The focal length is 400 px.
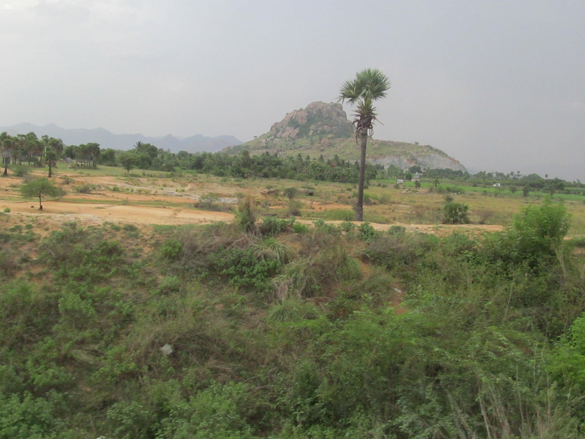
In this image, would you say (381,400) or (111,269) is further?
(111,269)

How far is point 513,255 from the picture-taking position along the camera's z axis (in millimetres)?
12133

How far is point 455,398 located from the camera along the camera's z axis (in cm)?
680

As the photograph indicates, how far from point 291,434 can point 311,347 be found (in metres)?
1.89

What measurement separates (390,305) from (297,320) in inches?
113

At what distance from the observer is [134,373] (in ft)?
26.7

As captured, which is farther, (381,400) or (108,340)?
(108,340)

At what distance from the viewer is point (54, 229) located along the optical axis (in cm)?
1229

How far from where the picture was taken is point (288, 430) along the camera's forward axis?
6999 millimetres

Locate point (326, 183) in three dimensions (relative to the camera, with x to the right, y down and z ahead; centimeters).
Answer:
(512, -577, 6285)

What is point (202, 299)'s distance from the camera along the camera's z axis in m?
10.0

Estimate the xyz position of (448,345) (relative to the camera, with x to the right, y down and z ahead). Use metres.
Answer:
(2.75, 2.22, 7.47)

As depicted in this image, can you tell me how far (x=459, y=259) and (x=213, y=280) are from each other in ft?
23.8

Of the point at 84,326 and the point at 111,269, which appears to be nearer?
the point at 84,326

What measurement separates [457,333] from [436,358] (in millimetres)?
776

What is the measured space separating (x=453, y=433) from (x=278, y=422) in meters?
2.94

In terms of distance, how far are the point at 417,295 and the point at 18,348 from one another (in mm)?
9352

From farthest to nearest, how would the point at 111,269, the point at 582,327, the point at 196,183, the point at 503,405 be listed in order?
1. the point at 196,183
2. the point at 111,269
3. the point at 582,327
4. the point at 503,405

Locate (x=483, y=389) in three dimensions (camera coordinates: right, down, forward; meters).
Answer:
(2.88, 2.57, 6.46)

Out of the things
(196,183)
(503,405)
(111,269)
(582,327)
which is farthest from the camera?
(196,183)

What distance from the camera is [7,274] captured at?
1018 cm

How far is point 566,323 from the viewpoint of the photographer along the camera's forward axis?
10.4 m

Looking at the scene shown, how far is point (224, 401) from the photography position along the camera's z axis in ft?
23.8
